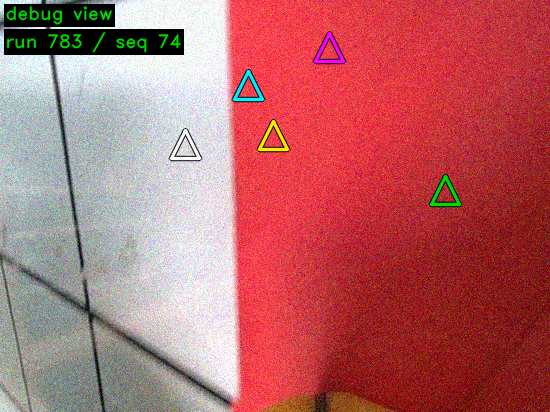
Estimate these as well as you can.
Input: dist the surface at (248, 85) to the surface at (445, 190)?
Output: 1.7 inches.
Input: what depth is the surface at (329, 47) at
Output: 3.0 inches.
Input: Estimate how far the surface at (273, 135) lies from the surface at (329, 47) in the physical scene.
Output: 0.7 inches.
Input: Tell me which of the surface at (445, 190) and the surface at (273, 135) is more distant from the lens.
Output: The surface at (273, 135).
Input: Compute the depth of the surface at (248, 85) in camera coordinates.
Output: 3.6 inches.
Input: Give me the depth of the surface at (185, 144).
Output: 4.5 inches.
